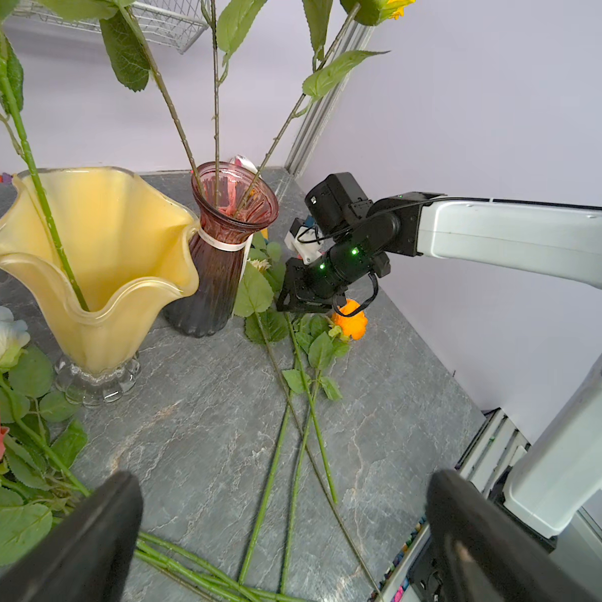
Question: Sharing only one half of the picture, right or left, which half would mostly show the yellow vase?
Answer: left

Question: If the image were mistakenly rotated 180 degrees, which side of centre would the yellow vase land on, left or right?
Answer: right

